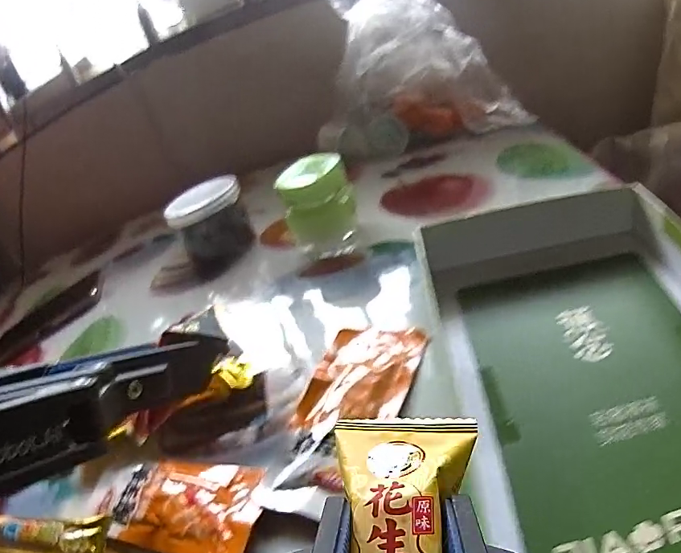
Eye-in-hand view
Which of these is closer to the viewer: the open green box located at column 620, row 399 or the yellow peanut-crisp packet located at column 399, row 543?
It's the yellow peanut-crisp packet.
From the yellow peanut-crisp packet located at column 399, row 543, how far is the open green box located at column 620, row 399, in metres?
I get 0.145 metres.
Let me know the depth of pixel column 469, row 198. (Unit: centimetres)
Roughly 39.5 centimetres.
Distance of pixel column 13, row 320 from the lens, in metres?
About 0.547 metres.
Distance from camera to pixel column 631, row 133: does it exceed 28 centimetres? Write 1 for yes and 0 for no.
1
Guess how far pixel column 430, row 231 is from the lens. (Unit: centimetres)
I'd estimate 29.4 centimetres.
